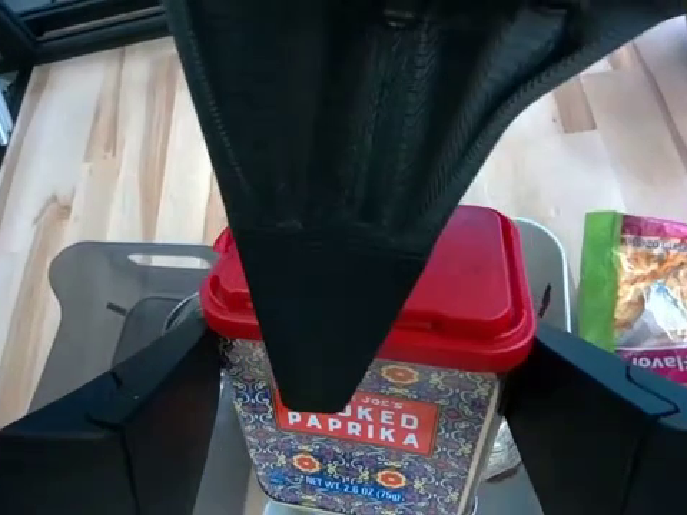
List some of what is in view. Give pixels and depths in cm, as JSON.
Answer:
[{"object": "snack bag", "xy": [680, 292], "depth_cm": 21.7}]

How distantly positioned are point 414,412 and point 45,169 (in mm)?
477

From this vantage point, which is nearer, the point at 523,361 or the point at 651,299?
the point at 523,361

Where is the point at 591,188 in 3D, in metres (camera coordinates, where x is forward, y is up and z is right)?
(0.334, 0.049, 0.173)

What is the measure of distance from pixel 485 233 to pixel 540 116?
31.5 cm

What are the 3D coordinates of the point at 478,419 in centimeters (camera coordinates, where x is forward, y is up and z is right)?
(9.0, -3.1, 2.6)

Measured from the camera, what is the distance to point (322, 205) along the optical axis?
2.44 inches

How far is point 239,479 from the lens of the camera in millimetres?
292

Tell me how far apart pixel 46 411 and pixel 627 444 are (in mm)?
78

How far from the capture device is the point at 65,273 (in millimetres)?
289

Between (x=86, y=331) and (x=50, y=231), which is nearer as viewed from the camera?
(x=86, y=331)

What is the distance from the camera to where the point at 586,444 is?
0.073 metres

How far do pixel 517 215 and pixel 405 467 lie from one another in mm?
265

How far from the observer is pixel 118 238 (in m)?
0.389

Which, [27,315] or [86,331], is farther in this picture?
[27,315]

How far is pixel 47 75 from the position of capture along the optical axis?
49.9cm

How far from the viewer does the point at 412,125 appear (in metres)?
0.054

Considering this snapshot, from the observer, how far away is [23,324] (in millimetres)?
370
